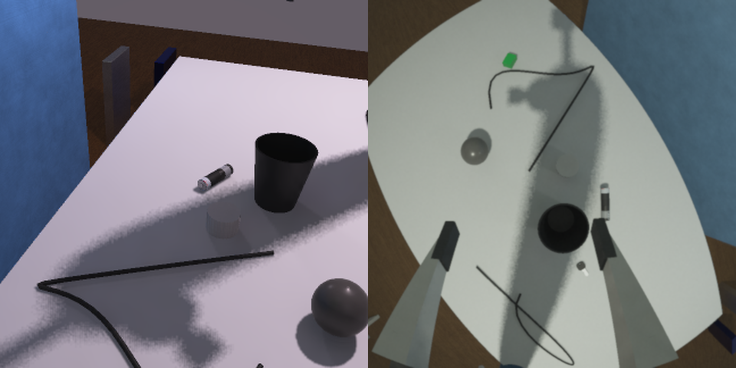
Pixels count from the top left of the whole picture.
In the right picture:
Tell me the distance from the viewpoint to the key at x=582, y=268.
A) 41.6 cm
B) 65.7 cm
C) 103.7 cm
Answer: A) 41.6 cm
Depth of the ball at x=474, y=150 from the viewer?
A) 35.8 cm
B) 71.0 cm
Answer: A) 35.8 cm
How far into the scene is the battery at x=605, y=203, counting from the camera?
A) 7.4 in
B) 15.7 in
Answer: B) 15.7 in
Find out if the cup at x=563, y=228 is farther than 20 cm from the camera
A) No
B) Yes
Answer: B) Yes
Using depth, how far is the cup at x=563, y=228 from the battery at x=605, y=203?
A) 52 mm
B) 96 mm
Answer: B) 96 mm
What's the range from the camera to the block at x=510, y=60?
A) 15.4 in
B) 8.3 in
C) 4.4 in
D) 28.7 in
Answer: A) 15.4 in
